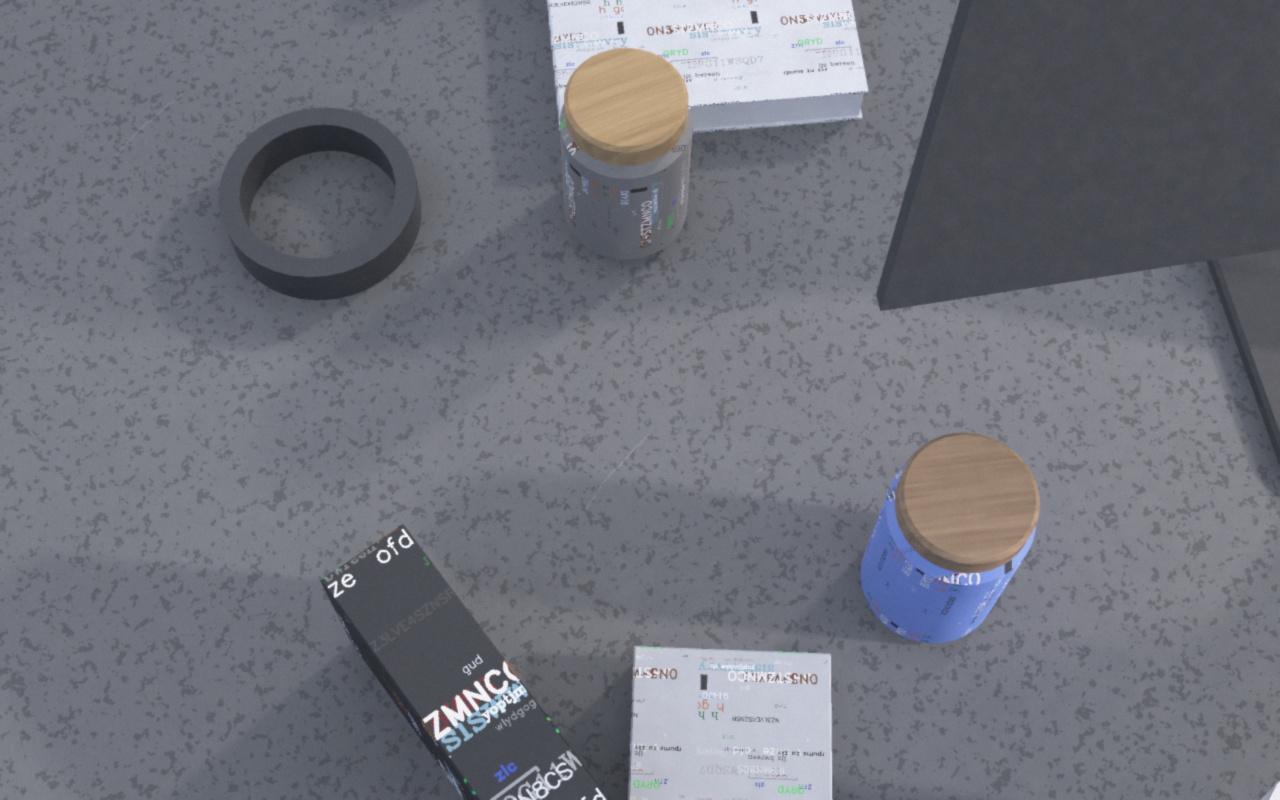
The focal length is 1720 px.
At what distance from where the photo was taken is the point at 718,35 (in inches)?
34.65

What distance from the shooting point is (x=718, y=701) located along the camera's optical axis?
734 mm

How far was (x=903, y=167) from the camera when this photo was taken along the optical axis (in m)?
0.878

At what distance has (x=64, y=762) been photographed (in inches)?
29.45

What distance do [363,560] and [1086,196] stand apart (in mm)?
317

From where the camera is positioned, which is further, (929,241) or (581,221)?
(581,221)

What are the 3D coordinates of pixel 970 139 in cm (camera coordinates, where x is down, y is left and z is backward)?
(-9.0, -11.5, -59.6)

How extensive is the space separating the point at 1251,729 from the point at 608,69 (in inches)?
16.13

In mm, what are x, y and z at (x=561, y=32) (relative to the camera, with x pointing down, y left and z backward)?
(-188, 40, -880)

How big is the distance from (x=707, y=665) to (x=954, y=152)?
257 mm

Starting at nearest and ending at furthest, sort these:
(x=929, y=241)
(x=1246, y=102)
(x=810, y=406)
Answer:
(x=1246, y=102)
(x=929, y=241)
(x=810, y=406)

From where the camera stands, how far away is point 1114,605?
782 mm

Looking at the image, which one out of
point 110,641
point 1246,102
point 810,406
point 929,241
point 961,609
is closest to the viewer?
point 1246,102

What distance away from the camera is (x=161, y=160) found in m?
0.875

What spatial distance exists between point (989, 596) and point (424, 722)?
0.783 ft

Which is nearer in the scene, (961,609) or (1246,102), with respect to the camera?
(1246,102)

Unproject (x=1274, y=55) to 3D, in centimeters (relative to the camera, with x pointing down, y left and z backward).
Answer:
(-11.6, -21.4, -58.2)

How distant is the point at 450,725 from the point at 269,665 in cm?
13.5

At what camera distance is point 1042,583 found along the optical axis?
0.786 meters

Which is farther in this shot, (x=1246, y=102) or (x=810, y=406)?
(x=810, y=406)

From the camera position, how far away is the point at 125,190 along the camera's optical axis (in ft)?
2.847

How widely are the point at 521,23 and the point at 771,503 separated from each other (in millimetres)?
299

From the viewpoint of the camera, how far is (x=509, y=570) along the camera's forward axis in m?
0.786
